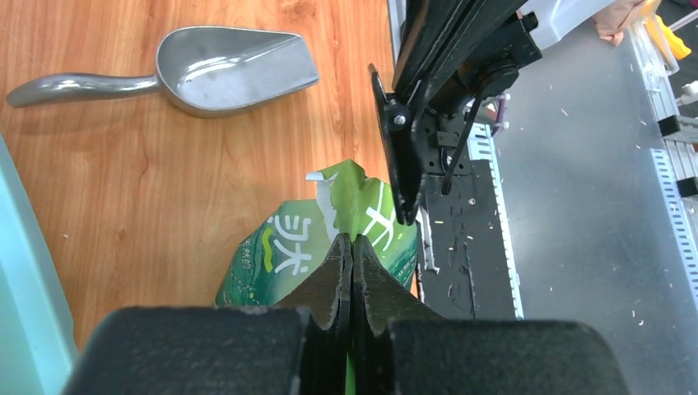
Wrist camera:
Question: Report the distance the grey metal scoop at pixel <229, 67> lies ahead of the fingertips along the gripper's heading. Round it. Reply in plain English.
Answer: The forward distance from the fingertips along the approach axis to the grey metal scoop at pixel <229, 67> is 23 cm.

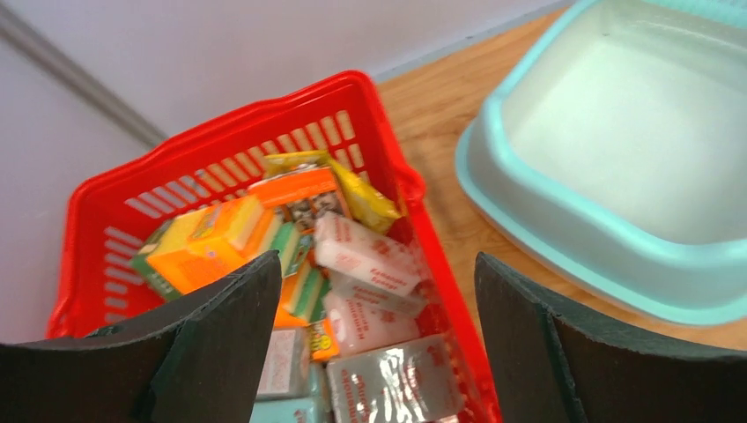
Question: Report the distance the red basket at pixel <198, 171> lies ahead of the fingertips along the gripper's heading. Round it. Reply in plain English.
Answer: The forward distance from the fingertips along the approach axis to the red basket at pixel <198, 171> is 20 cm.

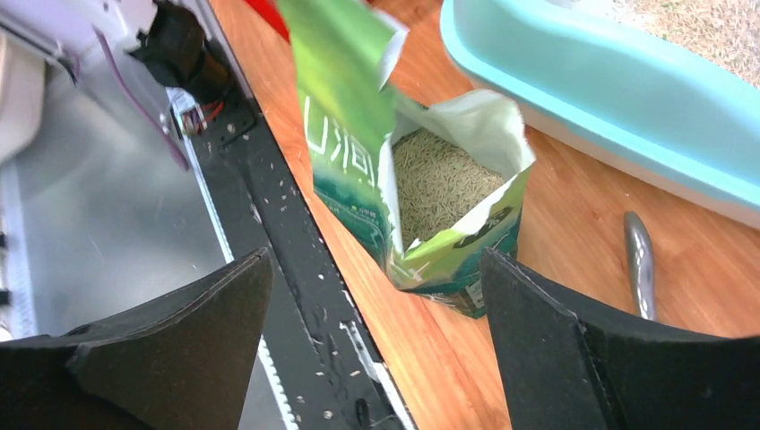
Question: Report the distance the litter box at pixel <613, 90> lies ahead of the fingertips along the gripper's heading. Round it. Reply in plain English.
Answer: The forward distance from the fingertips along the approach axis to the litter box at pixel <613, 90> is 17 cm.

